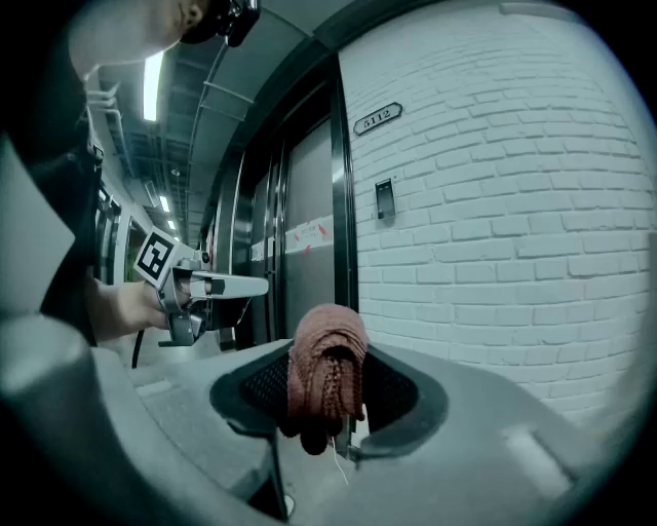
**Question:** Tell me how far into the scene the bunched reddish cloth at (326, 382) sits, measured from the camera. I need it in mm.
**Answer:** Approx. 74 mm

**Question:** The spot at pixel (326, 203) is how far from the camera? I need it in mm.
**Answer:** Approx. 1051 mm

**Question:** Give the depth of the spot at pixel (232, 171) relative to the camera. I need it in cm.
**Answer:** Approx. 218.7 cm

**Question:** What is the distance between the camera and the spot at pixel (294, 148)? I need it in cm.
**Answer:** Approx. 146.8 cm

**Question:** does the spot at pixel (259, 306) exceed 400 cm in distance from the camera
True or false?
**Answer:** False

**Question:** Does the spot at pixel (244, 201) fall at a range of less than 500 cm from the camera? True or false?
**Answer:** True

